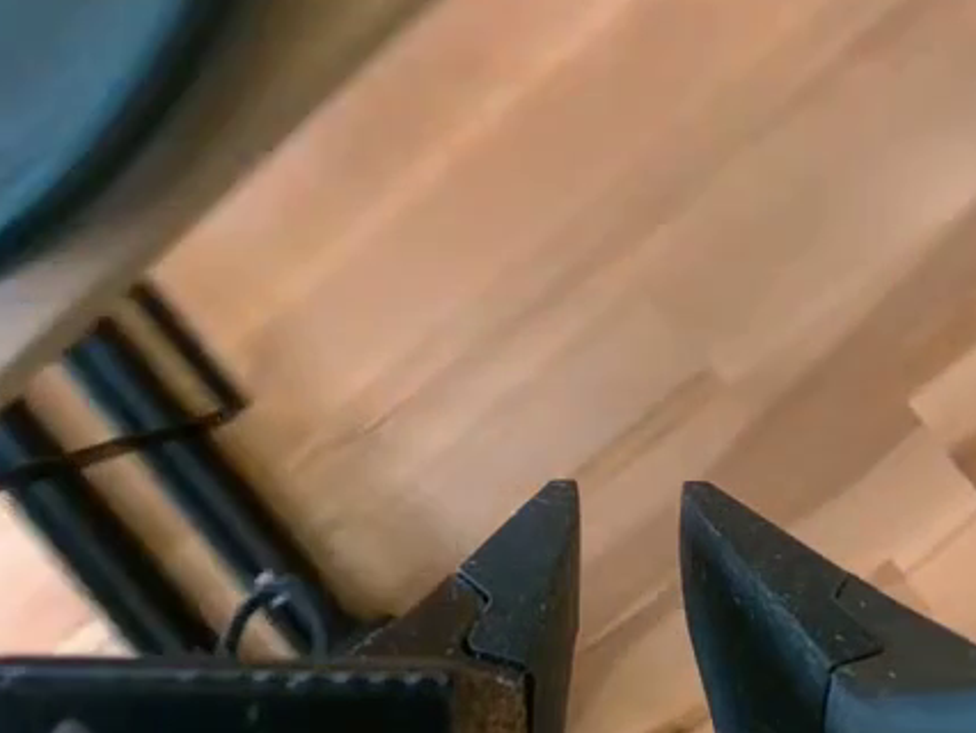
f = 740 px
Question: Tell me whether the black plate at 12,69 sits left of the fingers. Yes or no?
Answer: yes

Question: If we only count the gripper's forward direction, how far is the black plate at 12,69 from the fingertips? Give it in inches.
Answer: 2.3

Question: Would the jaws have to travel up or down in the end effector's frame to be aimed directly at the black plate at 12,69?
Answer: up

